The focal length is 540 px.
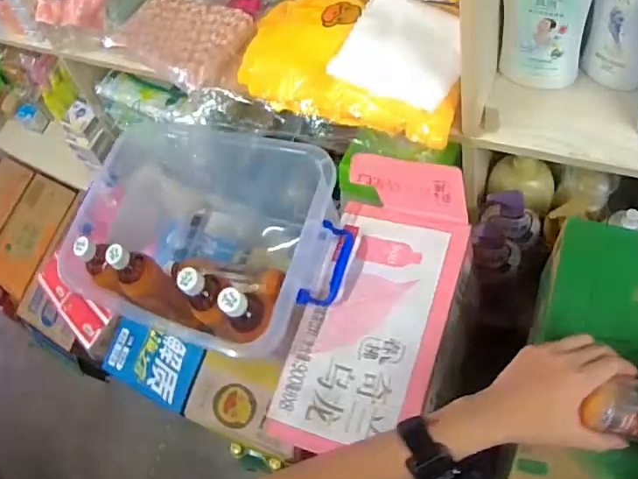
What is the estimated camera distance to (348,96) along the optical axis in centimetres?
63.1

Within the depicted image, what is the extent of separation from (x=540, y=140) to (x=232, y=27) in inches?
18.88

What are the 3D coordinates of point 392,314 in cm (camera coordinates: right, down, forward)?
(8.0, 8.5, 60.7)

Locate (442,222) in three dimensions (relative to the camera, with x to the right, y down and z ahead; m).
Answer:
(0.145, -0.019, 0.622)

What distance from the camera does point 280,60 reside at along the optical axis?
665 mm

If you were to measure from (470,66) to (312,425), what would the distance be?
425 mm

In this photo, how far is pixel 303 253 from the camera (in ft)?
2.050

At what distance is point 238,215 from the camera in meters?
1.013

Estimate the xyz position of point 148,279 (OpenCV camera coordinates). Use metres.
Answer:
(-0.238, 0.064, 0.726)

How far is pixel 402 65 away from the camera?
614mm

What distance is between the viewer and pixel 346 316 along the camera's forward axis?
0.625 meters

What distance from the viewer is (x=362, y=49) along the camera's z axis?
632mm

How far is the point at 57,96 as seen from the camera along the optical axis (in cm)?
121.0

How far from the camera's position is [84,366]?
1203 mm
